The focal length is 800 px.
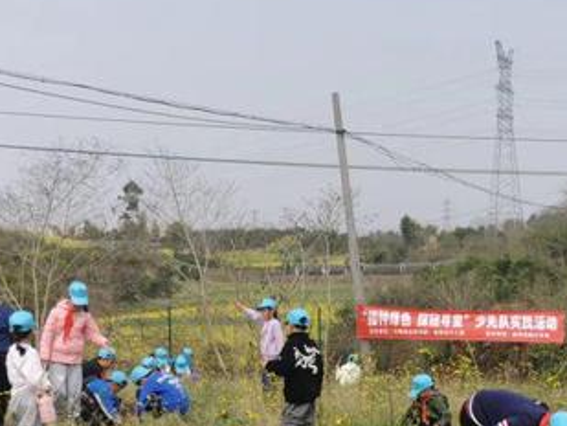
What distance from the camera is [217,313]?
18.3 m

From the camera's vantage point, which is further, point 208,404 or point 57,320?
point 208,404

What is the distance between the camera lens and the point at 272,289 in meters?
17.7

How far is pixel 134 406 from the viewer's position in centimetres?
881

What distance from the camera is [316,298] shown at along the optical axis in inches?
709

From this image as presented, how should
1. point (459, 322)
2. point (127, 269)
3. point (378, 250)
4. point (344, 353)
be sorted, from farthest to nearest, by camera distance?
point (378, 250) → point (127, 269) → point (344, 353) → point (459, 322)

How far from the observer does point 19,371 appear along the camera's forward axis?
6.32m

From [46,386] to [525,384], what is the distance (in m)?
8.56

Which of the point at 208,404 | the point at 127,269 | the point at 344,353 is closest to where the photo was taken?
the point at 208,404

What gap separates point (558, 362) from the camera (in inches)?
591

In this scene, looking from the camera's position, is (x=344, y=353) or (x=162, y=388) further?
(x=344, y=353)

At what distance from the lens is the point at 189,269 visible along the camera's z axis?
19.4 m

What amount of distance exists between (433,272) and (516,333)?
7453 mm

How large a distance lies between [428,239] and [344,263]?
17856 millimetres

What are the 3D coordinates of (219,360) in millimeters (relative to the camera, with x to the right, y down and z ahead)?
(-1194, 2755, 14705)

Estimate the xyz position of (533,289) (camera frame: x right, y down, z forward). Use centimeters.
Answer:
(590, 179, 1837)

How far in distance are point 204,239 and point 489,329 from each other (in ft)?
27.7

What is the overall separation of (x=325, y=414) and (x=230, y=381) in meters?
3.09

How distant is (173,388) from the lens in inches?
331

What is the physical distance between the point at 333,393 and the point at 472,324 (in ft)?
15.7

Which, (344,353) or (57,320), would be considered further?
(344,353)

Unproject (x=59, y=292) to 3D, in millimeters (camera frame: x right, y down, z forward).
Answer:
(-5972, 2178, 21685)

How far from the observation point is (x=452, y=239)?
35284mm
